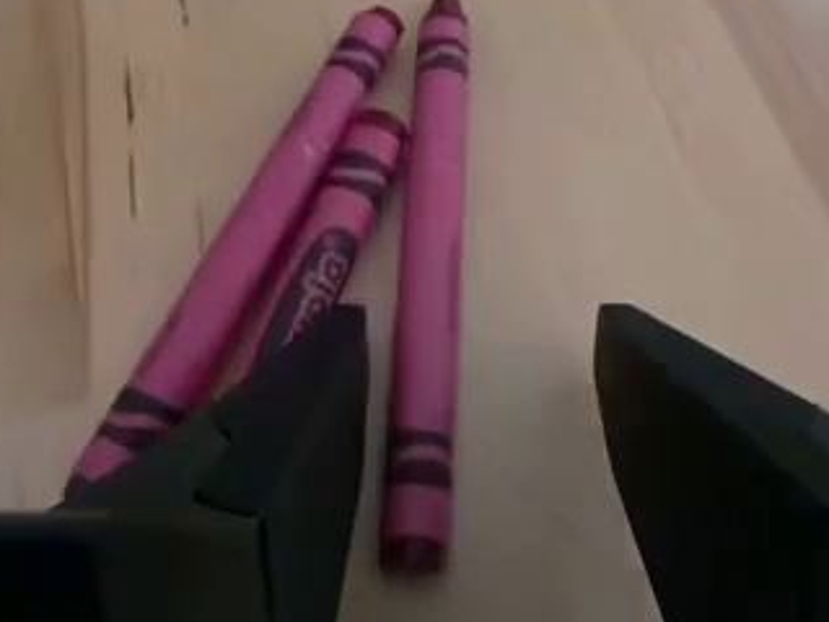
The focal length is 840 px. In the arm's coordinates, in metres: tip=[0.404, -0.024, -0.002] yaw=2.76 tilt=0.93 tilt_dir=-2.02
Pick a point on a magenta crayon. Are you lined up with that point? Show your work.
Magenta crayon: pixel (413, 550)
Where the gripper would land if lowered straight down: (483, 359)
Offset right in the image ~ -0.010 m
Offset up in the image ~ -0.027 m
Image right, in the arm's axes = (cos(yaw), sin(yaw)) = (cos(2.76), sin(2.76)) = (-0.928, 0.372)
Image up, in the arm's axes = (-sin(yaw), cos(yaw)) = (-0.372, -0.928)
Move = offset right * image right + offset up * image up = -0.010 * (-0.928, 0.372) + (-0.027) * (-0.372, -0.928) = (0.019, 0.021) m
New position = tip + move = (0.404, -0.024) + (0.019, 0.021) = (0.423, -0.003) m
Length of the move = sqrt(0.019**2 + 0.021**2) = 0.028 m
Lined up (within 0.02 m)? 0.028 >= 0.02, so no
